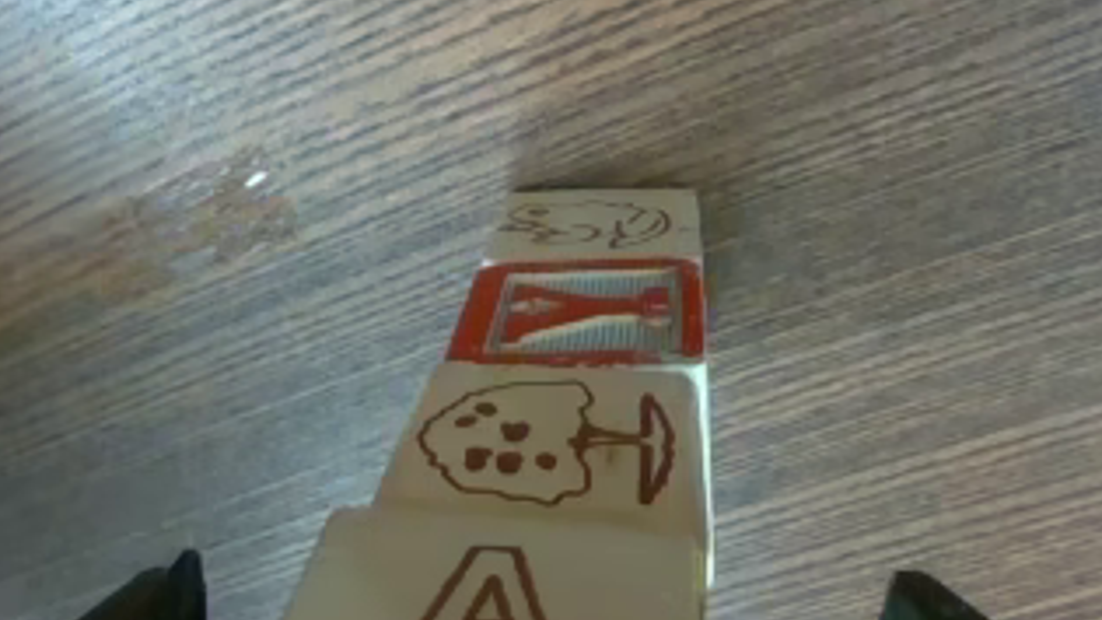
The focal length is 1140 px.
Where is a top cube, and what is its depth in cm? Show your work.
Position in the image: (568, 225)
Edges: (497, 228), (696, 221)
Size in pixels = √((696 - 497)² + (228 - 221)²) = 199 px
Physical size ≈ 2.9 cm
Depth = focal length × physical size / size in pixels = 1140 × 2.9 / 199 = 16.6 cm
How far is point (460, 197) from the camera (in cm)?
18.4
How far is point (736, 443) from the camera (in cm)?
19.4
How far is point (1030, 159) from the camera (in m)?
0.17
